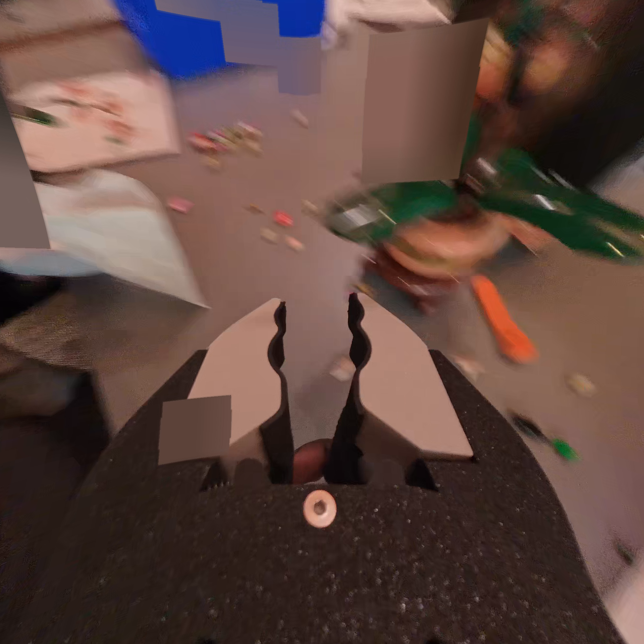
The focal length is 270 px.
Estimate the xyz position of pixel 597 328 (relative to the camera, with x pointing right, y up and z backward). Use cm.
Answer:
(21.9, -0.5, -21.5)

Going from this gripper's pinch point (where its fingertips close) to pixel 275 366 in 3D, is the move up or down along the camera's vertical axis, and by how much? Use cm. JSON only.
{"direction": "down", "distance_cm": 2.6}

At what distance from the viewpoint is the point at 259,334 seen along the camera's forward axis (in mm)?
99

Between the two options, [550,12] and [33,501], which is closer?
[550,12]

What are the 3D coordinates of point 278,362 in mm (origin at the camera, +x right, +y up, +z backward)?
(-17, -15, -103)

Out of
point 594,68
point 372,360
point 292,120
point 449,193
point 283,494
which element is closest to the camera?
point 283,494

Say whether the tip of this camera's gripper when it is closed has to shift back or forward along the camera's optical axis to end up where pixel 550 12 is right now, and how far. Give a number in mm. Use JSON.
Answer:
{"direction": "forward", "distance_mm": 35}

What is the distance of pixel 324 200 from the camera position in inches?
11.04

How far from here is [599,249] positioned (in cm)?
12.0

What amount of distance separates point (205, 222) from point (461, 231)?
0.23 m

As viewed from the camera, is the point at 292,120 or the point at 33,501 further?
the point at 292,120

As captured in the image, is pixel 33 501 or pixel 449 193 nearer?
pixel 449 193

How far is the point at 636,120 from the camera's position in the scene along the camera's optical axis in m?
0.16

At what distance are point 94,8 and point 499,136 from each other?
28.37 inches

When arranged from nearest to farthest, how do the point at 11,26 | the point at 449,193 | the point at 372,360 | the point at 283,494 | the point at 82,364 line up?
the point at 283,494 → the point at 372,360 → the point at 449,193 → the point at 82,364 → the point at 11,26

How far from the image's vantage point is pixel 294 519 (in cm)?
4.8

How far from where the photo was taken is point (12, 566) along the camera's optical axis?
0.19 meters

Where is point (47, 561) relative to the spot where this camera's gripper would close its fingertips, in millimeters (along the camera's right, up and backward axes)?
(-201, -187, -56)

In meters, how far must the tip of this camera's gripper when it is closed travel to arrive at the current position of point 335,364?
0.07

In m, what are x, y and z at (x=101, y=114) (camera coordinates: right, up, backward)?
(-0.280, 0.264, -0.344)

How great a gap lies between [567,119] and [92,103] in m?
0.52

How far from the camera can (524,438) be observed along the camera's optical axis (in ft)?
0.59

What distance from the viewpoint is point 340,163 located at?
1.014 ft

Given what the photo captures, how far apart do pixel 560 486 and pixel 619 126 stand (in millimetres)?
224

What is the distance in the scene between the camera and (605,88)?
0.547 ft

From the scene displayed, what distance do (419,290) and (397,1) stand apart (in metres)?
0.65

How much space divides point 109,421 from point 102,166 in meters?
0.29
